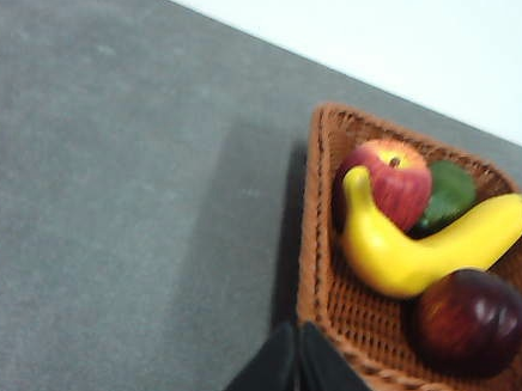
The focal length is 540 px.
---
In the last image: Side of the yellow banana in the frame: right.
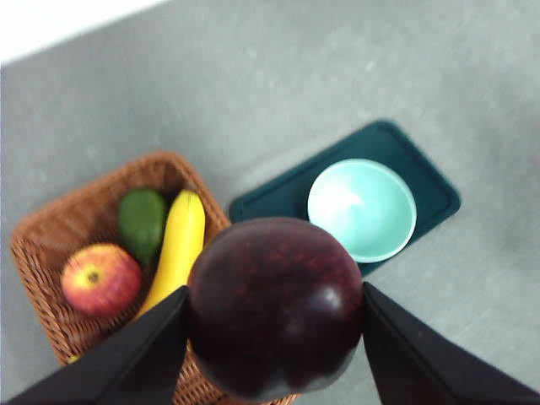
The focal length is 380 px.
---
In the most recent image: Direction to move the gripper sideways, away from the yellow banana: right.
